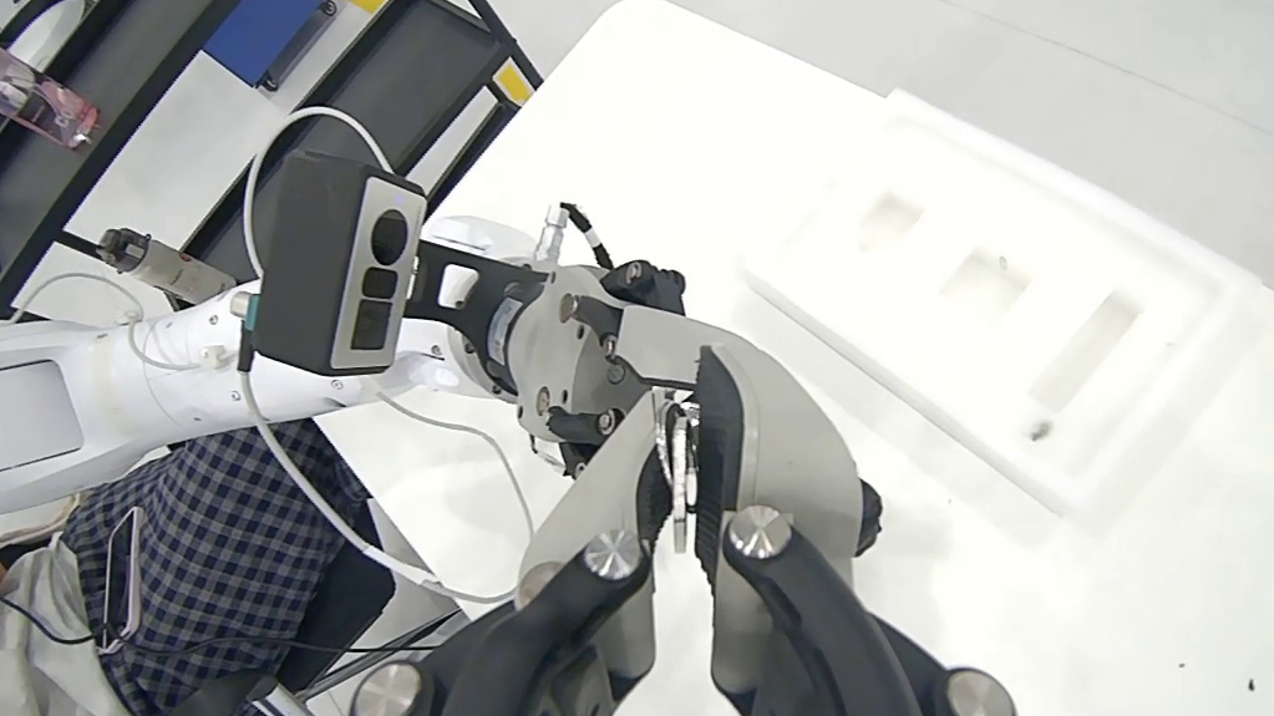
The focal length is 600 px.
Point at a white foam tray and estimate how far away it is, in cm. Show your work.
Location: (1041, 319)
Opposite edges: (843, 163), (1168, 405)
Size in the image = sqrt((1168 - 843)**2 + (405 - 163)**2) = 405 px
Actual size ~ 30.7 cm
Distance from the camera = focal length * actual size / size in the image = 600 * 30.7 / 405 = 45.5 cm
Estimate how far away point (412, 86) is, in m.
1.058
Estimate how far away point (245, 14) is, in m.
1.575
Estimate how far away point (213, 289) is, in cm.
102.1
